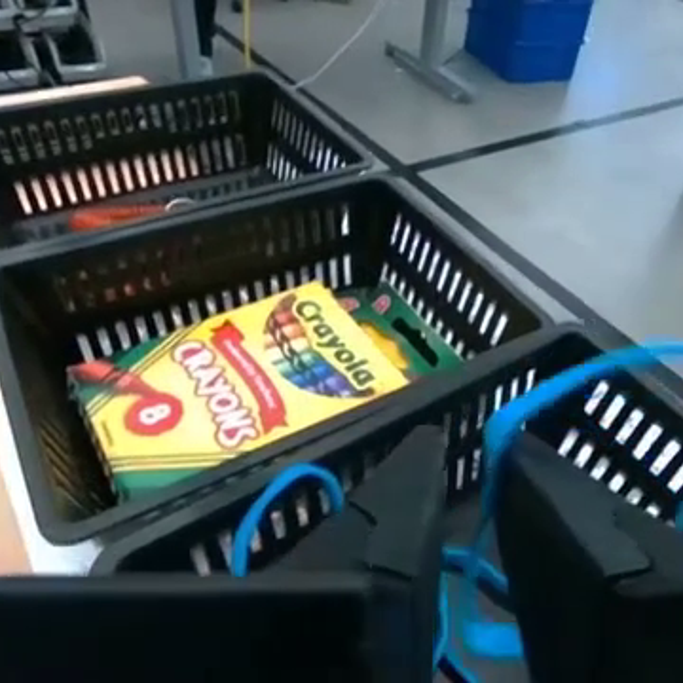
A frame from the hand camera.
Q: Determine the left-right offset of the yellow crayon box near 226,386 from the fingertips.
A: 0.072 m left.
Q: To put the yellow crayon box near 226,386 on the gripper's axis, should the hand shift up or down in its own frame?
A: Down.
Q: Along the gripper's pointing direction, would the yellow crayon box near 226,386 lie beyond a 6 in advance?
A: No
